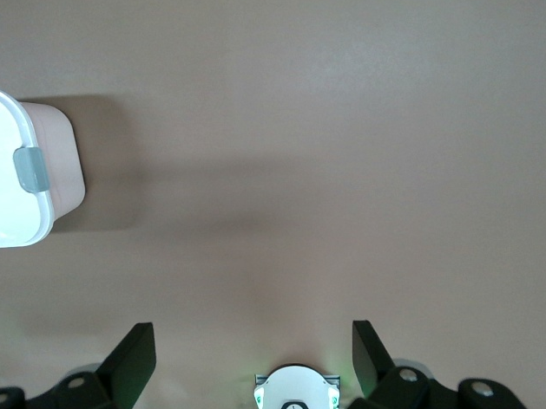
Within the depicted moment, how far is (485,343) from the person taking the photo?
2.237ft

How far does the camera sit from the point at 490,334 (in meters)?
0.675

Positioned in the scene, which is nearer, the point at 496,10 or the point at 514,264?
the point at 496,10

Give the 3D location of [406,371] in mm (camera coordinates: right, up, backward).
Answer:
(42, -53, -104)

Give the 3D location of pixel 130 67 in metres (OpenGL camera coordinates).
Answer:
(-0.246, 0.238, -0.579)

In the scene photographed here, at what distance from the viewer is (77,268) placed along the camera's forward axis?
70.1 centimetres

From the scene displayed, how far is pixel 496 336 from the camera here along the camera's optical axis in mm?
676

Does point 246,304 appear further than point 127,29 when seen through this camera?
Yes

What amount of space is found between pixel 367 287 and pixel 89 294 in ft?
1.912

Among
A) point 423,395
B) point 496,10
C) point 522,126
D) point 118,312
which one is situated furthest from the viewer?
point 118,312

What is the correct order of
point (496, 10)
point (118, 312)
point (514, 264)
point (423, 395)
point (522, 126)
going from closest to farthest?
point (423, 395), point (496, 10), point (522, 126), point (514, 264), point (118, 312)

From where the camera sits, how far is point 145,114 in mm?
601

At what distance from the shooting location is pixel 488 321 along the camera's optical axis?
0.667m

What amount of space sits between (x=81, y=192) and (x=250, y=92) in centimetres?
36.1

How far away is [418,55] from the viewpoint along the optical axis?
54.3 cm

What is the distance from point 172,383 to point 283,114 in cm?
64.8

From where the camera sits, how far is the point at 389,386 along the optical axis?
99mm

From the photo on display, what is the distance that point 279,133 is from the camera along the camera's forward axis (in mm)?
594

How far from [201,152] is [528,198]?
595 mm

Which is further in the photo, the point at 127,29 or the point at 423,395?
the point at 127,29

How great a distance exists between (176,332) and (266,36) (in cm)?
61.5

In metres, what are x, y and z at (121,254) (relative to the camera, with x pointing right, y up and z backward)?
(-0.307, -0.102, -0.683)

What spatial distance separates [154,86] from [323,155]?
319 millimetres
